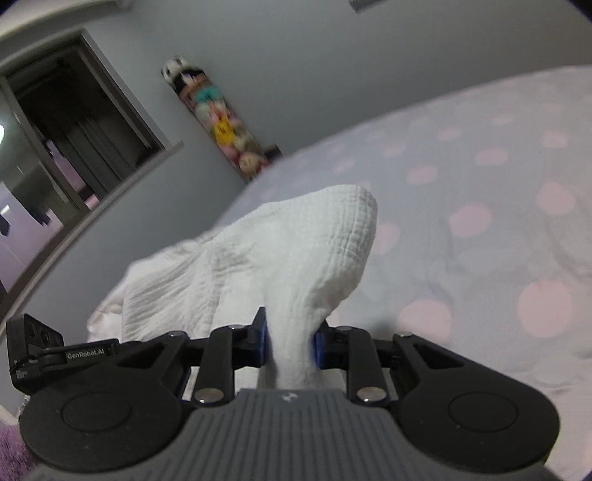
> For this image, determine the depth of pixel (x=141, y=118). Roughly is fine. Answer in a sentence.
Measured from the camera, pixel (x=141, y=118) is 1.6 m away.
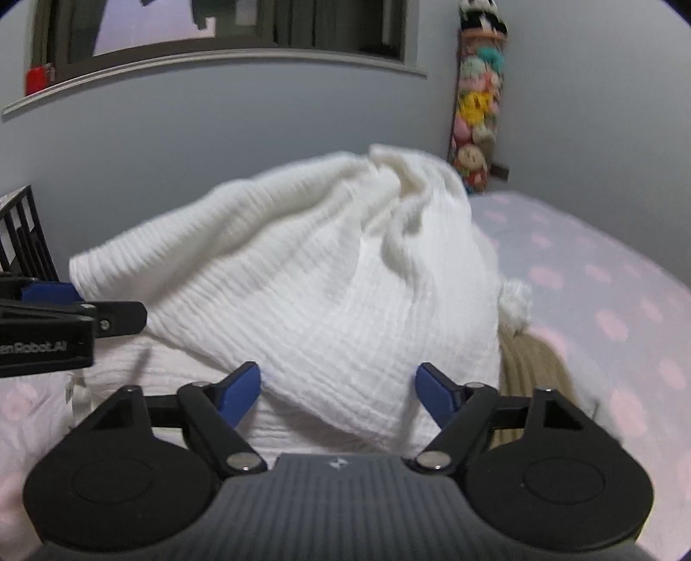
> For this image, determine the depth of pixel (x=318, y=101). Roughly is fine. Answer in a sentence.
Measured from the camera, pixel (x=318, y=101) is 1.2 m away.
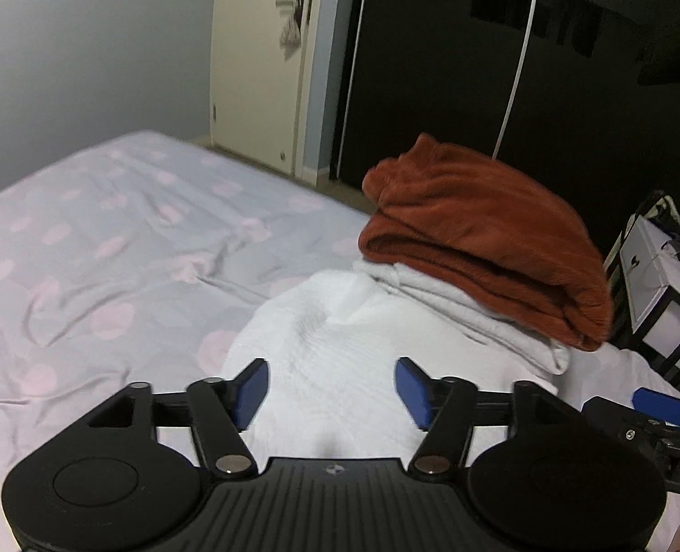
> For this image, determine the depth of pixel (x=302, y=330). Roughly is fine. Answer in a sentence.
Measured from the camera, pixel (x=302, y=330) is 0.3 m away.
